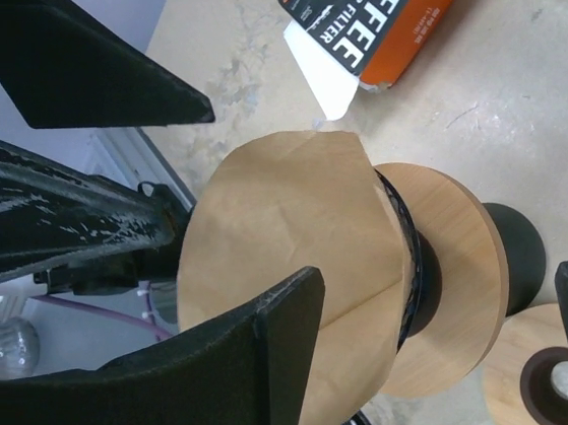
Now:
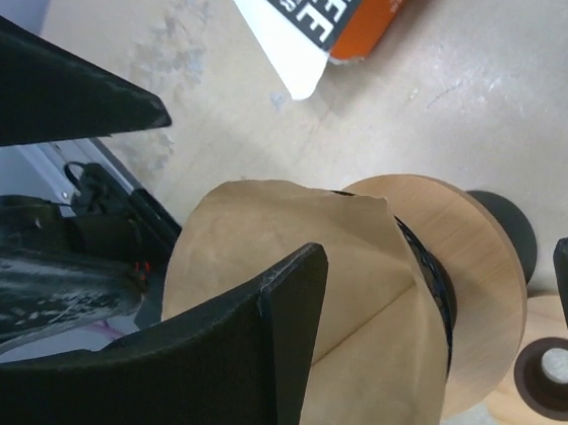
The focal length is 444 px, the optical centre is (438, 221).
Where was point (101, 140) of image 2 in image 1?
[169, 161]
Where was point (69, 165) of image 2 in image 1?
[142, 184]
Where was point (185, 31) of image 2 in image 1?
[246, 70]
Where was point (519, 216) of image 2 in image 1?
[529, 228]
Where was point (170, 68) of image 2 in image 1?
[231, 101]
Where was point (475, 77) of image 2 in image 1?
[490, 99]
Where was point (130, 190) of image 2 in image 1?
[189, 207]
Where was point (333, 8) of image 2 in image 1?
[364, 39]
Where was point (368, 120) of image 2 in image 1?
[394, 140]
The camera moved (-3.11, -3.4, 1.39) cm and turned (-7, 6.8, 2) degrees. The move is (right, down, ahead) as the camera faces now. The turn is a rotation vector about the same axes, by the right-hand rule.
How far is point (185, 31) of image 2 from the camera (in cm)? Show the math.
Same point in image 1: (246, 70)
Lens distortion: small
Corrected for the turn = (246, 70) rotated by (7, -6.8, -2) degrees = (160, 3)
Shift in y = 3 - 31 = -28 px
Pixels from centre = 3 - 221 = -218 px
Depth = (focal length * move down - pixels from centre * move ahead) / shift = (444 * (-3.4) - (-218) * 1.39) / (-28) = (-1509.6 - (-303.02)) / (-28) = -1206.58 / (-28) = 43.1 cm
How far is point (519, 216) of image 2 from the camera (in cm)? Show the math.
Same point in image 1: (529, 228)
Lens distortion: small
Corrected for the turn = (529, 228) rotated by (7, -6.8, -2) degrees = (475, 172)
Shift in x = 475 - 519 = -44 px
Pixels from centre = 475 - 438 = 37 px
Depth = (focal length * move right - pixels from centre * move ahead) / shift = (444 * (-3.11) - 37 * 1.39) / (-44) = (-1380.84 - 51.43) / (-44) = -1432.27 / (-44) = 32.6 cm
